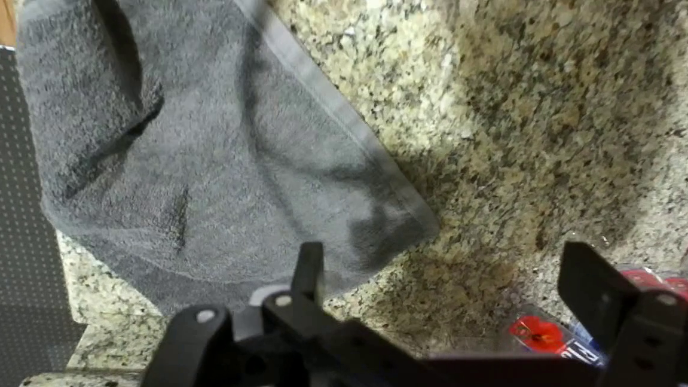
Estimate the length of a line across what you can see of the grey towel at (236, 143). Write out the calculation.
Real size ≈ 25.9 cm
Edge pixels: (36, 161), (372, 131)
Size in the image = √((372 - 36)² + (161 - 131)²) = 337 px
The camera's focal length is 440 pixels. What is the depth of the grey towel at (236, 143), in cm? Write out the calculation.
Depth = focal length · real size / size in the image = 440 · 25.9 / 337 = 33.8 cm
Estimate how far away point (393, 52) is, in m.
0.37
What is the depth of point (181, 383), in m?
0.09
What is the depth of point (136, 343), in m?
0.51
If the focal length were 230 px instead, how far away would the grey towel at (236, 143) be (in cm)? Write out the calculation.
Depth = focal length · real size / size in the image = 230 · 25.9 / 337 = 17.7 cm
